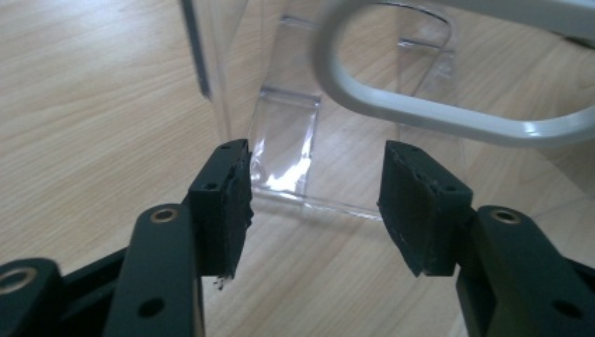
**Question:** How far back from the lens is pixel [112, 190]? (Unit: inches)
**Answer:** about 6.5 inches

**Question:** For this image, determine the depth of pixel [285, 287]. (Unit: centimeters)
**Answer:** about 15.3 centimeters

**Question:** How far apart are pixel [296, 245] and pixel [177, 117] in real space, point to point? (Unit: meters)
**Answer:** about 0.109 meters

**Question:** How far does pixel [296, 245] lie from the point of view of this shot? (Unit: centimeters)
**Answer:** about 16.4 centimeters

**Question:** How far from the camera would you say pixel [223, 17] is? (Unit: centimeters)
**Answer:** about 23.8 centimeters

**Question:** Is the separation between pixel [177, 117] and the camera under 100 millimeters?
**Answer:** no

